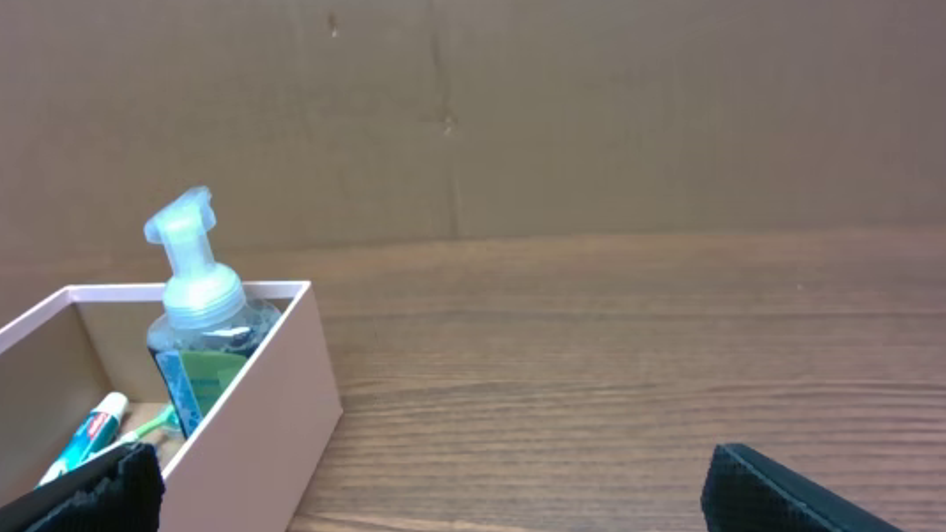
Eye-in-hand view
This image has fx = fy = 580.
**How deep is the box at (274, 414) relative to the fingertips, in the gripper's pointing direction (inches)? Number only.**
6.9

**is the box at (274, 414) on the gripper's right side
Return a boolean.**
False

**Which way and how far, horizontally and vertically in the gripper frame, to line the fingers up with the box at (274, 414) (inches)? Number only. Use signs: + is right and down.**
[-3.2, 5.0]

